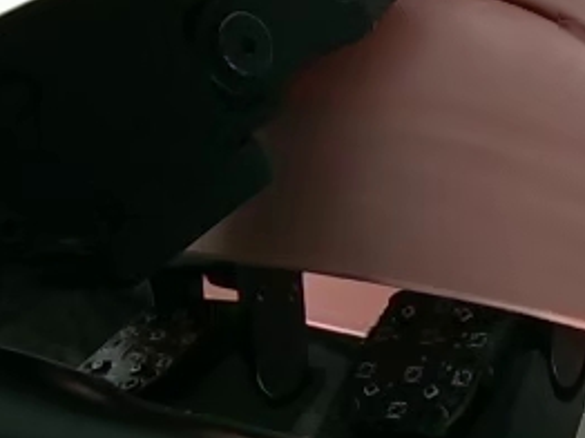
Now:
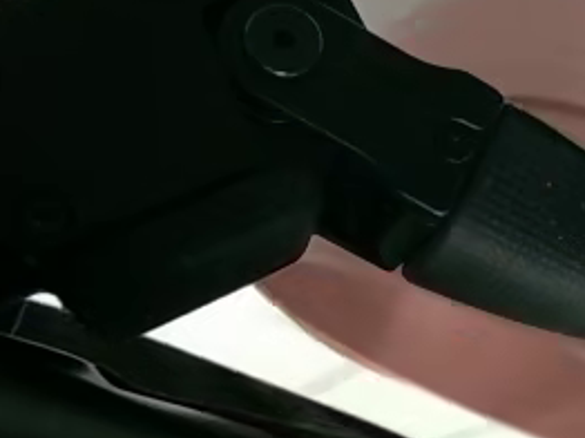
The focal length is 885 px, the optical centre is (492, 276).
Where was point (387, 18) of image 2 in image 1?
out of view
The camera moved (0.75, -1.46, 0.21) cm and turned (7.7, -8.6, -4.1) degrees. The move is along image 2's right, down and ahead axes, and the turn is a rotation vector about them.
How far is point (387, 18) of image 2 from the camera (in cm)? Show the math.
In image 1: out of view, so can't triangulate
Depth ≈ 23.3 cm
